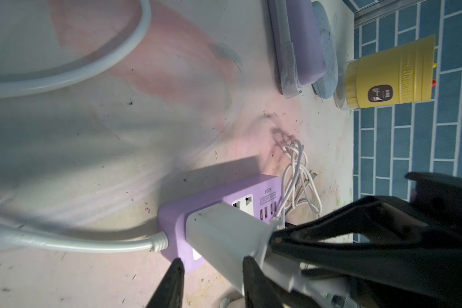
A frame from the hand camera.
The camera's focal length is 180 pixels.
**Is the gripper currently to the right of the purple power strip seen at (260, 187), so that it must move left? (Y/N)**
N

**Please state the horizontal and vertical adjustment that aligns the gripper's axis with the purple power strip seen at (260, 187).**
right: 5.3 centimeters; down: 3.6 centimeters

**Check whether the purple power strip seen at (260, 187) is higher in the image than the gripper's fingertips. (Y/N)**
Y

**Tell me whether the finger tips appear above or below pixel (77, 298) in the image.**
above

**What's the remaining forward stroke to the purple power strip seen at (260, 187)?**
10.8 centimeters

